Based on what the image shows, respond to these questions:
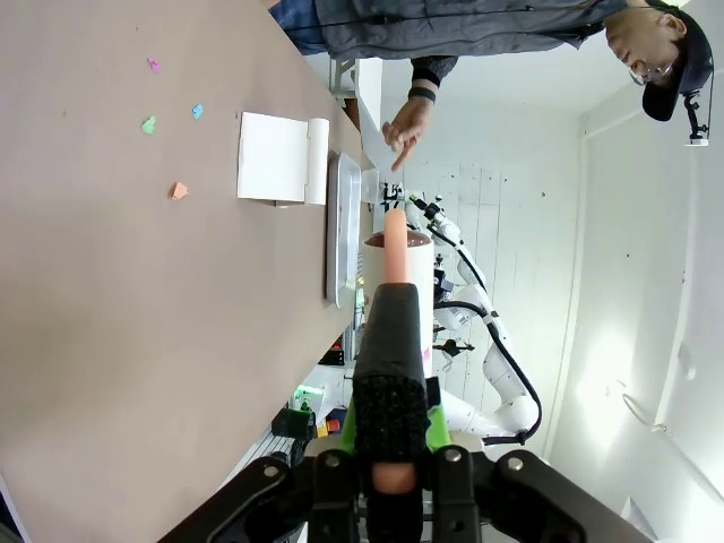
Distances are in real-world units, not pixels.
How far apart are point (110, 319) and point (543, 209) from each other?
3.976 meters

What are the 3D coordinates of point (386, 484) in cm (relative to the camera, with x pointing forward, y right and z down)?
(10.1, 0.7, 5.6)

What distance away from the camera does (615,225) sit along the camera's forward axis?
9.431 feet

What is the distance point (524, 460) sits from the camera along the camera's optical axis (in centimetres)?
9.5

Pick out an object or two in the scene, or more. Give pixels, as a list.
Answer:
- roller (399, 272)

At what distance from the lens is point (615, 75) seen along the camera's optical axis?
2460 millimetres

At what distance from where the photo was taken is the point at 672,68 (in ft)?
1.893

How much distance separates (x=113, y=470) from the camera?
24.9 cm

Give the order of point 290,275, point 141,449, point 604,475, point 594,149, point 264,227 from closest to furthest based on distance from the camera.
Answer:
point 141,449
point 264,227
point 290,275
point 604,475
point 594,149

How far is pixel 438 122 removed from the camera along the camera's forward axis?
3.796 metres

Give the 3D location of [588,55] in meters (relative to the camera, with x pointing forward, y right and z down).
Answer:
(2.348, 1.646, -1.606)

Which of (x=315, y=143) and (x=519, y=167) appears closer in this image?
(x=315, y=143)

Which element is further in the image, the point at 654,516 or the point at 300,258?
the point at 654,516

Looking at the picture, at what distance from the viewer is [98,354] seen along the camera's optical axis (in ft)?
0.800

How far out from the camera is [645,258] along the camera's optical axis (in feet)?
7.920

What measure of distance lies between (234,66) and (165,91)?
14.0 centimetres

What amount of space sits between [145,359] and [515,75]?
353.9 centimetres

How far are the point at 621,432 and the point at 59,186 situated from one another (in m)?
3.295
